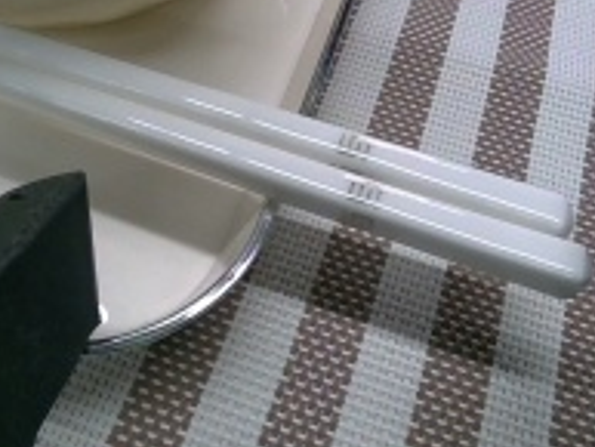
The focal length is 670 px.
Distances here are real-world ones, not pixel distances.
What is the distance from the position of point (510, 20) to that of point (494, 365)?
84 mm

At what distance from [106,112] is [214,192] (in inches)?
1.08

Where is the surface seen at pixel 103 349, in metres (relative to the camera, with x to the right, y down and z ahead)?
(-0.025, 0.016, 0.086)

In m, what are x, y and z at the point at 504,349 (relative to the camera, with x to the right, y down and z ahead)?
(0.035, 0.022, 0.117)

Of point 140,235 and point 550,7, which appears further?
point 550,7

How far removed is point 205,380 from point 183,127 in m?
0.042

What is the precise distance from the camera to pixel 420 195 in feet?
0.337

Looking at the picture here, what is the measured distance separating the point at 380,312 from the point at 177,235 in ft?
0.128

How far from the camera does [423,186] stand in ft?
0.336

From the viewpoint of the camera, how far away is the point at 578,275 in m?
0.090

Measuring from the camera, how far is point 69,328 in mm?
83

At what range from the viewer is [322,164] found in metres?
0.104

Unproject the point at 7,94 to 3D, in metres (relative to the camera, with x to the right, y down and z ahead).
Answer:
(-0.049, -0.022, 0.111)

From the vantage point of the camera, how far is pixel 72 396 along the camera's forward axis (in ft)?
0.361

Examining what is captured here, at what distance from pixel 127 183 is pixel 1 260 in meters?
0.059

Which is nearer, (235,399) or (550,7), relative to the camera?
(235,399)

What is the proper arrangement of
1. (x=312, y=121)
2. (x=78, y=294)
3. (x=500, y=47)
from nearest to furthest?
(x=78, y=294), (x=312, y=121), (x=500, y=47)

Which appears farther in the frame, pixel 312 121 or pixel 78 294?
pixel 312 121

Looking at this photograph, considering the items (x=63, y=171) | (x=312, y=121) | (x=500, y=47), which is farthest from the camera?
(x=500, y=47)

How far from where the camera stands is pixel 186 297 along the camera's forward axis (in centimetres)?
11.7

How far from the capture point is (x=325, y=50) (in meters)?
0.123

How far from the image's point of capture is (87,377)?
111mm

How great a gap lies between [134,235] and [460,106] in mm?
73
